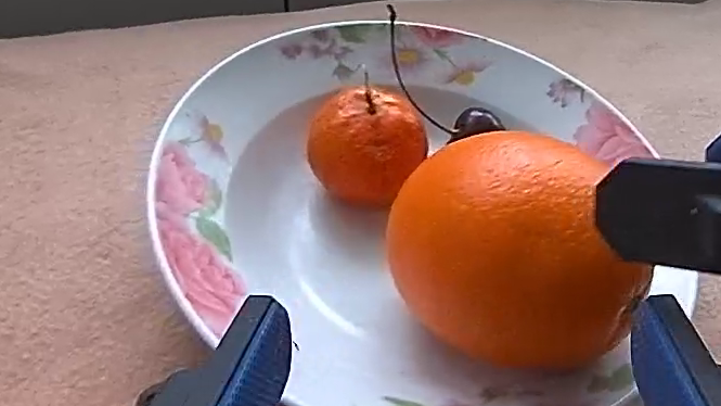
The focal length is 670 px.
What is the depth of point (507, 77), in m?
0.272
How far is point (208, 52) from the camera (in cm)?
28.4
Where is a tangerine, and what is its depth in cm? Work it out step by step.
Location: (369, 135)
Edge pixels: (328, 190), (400, 95)
Apparent size = √((400 - 328)² + (190 - 95)²) = 119 px
True size ≈ 4.0 cm
Distance = focal length · true size / apparent size = 670 · 4.0 / 119 = 22.5 cm
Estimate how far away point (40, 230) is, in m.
0.190
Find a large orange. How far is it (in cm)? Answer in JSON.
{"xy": [496, 253], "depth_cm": 15.8}
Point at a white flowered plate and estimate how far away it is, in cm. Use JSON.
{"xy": [243, 218], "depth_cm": 20.1}
